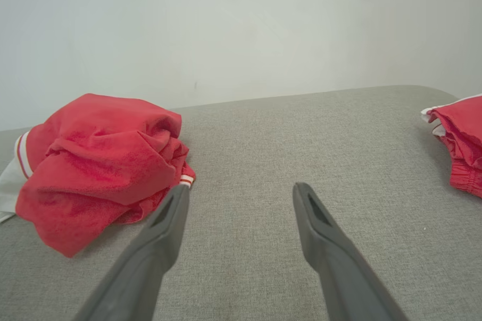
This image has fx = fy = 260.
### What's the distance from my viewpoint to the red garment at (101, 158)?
I'd estimate 0.192 meters.

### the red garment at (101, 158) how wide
0.156 meters, roughly.

